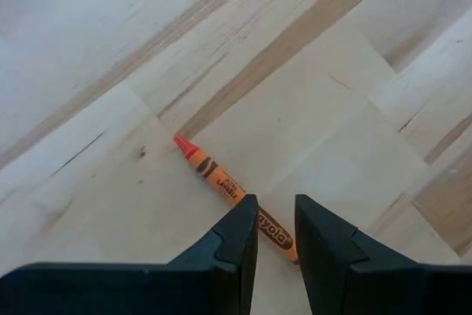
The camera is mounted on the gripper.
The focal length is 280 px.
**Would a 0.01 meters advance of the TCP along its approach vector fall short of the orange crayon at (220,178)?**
Yep

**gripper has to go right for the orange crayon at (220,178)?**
Nope

